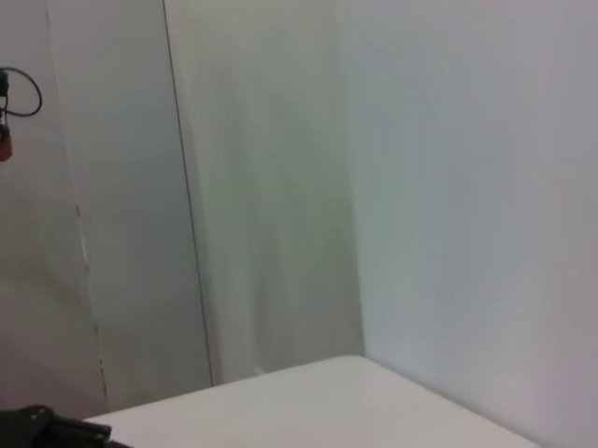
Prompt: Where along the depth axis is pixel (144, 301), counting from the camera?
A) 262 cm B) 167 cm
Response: B

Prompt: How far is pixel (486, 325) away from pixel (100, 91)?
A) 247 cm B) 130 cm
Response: B

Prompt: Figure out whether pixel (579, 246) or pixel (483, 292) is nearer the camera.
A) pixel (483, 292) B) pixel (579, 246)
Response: B

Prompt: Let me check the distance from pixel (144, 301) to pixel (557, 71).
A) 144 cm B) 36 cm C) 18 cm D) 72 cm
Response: A

